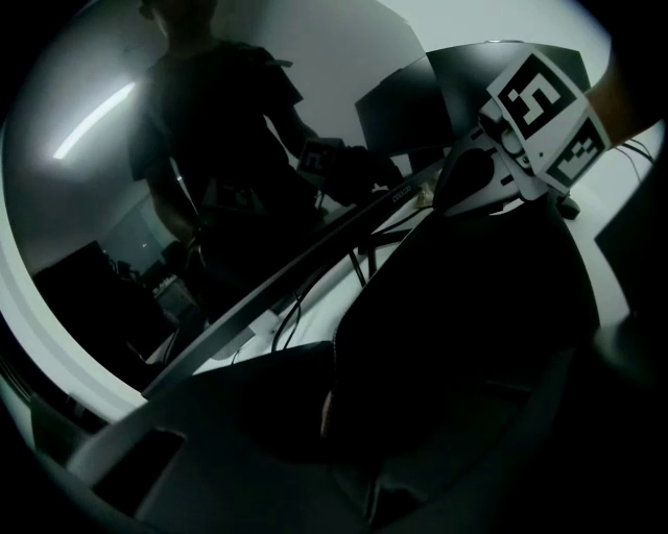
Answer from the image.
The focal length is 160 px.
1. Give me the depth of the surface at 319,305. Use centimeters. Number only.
23.2
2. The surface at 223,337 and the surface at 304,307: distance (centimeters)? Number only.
15.2
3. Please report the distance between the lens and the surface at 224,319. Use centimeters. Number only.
8.8
